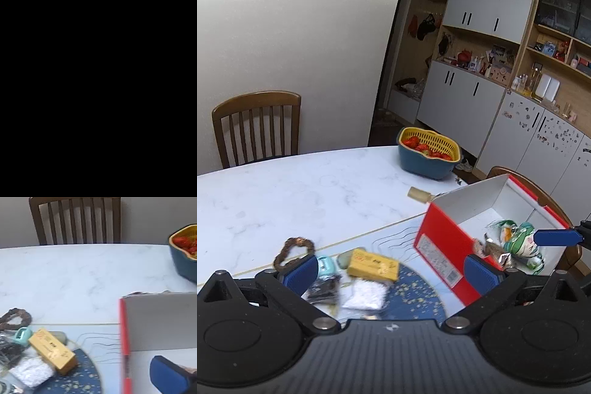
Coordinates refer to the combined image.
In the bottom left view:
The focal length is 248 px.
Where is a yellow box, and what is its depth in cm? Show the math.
Position in the image: (52, 350)
Endpoints: (33, 333), (72, 368)
Apparent size = √((72 − 33)² + (368 − 333)²) = 52 px
True size ≈ 8.0 cm
Distance from the camera = focal length × true size / apparent size = 248 × 8.0 / 52 = 38.2 cm
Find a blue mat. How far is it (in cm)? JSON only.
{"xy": [71, 392], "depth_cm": 33.5}
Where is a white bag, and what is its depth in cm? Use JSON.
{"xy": [32, 372], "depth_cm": 34.9}
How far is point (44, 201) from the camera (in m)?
1.153
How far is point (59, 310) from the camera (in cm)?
47.4
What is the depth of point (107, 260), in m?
0.592
